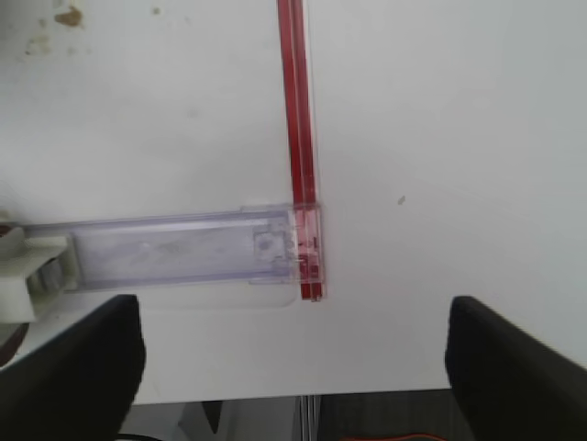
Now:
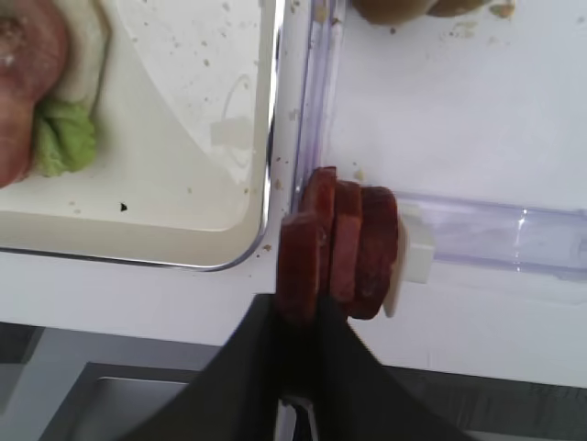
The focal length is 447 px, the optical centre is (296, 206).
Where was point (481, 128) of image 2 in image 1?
[104, 142]
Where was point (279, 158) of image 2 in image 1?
out of view
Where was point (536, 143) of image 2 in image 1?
[167, 148]
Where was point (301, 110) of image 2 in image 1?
out of view
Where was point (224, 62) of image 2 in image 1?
out of view
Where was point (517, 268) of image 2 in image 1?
[207, 280]
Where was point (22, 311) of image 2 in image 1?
out of view
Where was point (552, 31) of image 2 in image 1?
[130, 30]
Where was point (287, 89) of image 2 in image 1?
out of view
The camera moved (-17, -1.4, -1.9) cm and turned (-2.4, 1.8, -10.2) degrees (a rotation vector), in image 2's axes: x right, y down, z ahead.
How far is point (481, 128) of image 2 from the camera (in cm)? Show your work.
In image 1: (104, 142)
Lens distortion: small
Corrected for the turn = (104, 142) rotated by (2.4, -1.8, 10.2) degrees = (102, 87)
Shift in x = 102 − 481 = -379 px
Pixels from centre = 102 − 296 = -194 px
Depth = (focal length × move right − pixels from centre × move ahead) ÷ shift = (447 × (-17) − (-194) × (-1.9)) ÷ (-379) = (-7599 − 368.6) ÷ (-379) = -7967.6 ÷ (-379) = 21.0 cm
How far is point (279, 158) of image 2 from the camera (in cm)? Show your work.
In image 1: out of view, so can't triangulate
Estimated depth ≈ 22.0 cm
